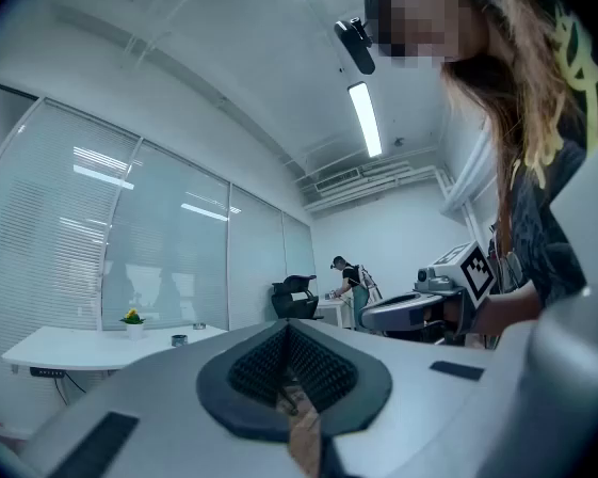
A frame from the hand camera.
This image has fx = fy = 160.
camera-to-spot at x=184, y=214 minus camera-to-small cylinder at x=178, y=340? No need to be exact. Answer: about 0.6 m
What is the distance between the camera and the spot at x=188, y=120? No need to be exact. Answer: about 1.4 m
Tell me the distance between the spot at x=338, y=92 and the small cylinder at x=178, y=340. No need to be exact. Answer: about 3.2 m
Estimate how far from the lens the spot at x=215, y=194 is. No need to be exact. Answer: about 1.6 m
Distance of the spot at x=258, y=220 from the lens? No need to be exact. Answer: about 2.2 m
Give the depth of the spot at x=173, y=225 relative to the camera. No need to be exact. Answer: about 1.1 m
